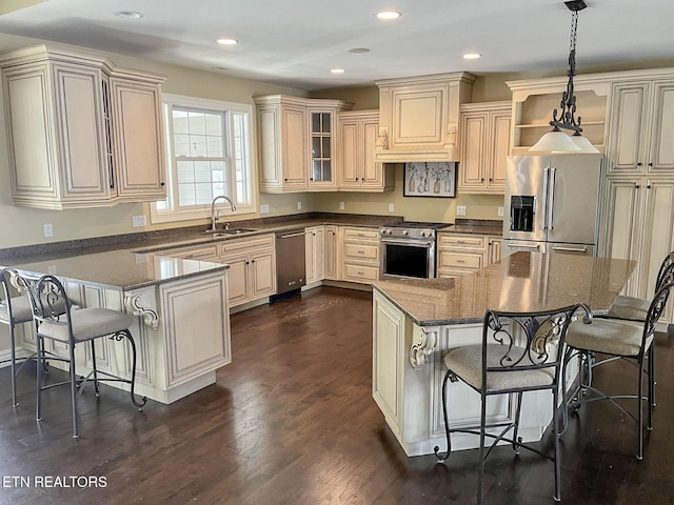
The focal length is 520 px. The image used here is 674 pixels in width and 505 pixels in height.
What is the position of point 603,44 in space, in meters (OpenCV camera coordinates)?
(2.16, -1.68, 4.20)

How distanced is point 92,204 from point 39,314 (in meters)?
1.23

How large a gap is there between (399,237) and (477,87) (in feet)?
6.16

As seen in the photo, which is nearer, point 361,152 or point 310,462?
point 310,462

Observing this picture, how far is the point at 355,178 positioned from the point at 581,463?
447 cm

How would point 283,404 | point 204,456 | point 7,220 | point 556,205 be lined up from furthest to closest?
1. point 556,205
2. point 7,220
3. point 283,404
4. point 204,456

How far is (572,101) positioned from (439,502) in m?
2.48

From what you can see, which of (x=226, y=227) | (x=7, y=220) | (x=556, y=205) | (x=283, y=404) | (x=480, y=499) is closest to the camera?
(x=480, y=499)

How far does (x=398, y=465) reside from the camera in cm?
261

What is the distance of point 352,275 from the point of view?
6418 mm

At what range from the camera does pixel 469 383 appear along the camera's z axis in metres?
2.30

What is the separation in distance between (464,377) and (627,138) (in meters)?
3.43

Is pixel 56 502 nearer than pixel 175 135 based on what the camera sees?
Yes

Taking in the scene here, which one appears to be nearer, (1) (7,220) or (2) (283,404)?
(2) (283,404)

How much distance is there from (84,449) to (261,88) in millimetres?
4480

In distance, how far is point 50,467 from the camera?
2.61 meters

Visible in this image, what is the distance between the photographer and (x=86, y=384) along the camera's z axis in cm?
363

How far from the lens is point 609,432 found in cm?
293

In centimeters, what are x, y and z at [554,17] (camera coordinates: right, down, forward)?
(143, -155, 342)

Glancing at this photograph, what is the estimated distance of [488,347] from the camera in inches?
99.3

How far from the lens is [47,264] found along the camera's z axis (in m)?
3.62

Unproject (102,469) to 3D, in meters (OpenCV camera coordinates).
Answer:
(-1.17, 1.08, 2.59)

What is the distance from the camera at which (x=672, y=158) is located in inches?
176
